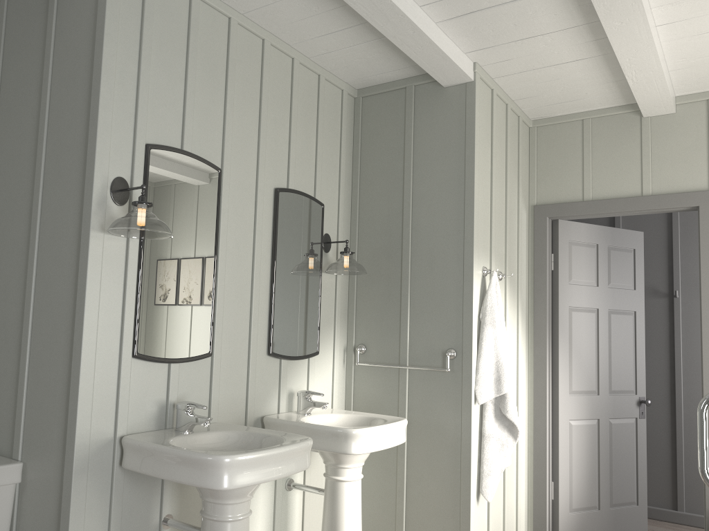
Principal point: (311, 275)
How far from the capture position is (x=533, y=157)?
4083 millimetres

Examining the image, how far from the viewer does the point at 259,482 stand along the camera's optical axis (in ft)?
6.78

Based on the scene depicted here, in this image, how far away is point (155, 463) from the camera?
2.11 m

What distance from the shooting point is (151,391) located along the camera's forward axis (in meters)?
2.40

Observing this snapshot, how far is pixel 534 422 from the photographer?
3902 mm

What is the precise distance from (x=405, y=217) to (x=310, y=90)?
87cm

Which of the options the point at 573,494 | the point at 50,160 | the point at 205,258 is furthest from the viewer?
the point at 573,494

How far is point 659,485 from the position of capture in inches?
182

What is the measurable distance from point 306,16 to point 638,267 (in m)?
2.95

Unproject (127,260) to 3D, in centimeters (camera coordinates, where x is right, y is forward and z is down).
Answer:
(-70, 231, -6)

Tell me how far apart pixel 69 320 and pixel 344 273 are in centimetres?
163

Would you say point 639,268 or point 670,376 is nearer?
point 639,268

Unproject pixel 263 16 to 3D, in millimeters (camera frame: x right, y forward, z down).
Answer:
(-226, 2890, -1221)

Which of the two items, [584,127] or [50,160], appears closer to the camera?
[50,160]

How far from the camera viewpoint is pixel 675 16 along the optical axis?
2752mm

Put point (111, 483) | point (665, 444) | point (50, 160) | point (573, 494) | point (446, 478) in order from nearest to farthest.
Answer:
point (111, 483) → point (50, 160) → point (446, 478) → point (573, 494) → point (665, 444)

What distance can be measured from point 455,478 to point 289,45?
7.84 ft

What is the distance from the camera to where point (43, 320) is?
91.3 inches

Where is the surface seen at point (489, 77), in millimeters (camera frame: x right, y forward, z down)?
(1007, 3452, -1119)

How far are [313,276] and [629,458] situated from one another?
2597 mm

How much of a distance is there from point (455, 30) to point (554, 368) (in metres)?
2.21

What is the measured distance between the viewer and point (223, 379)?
2.73 metres

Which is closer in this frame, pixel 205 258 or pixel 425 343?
pixel 205 258
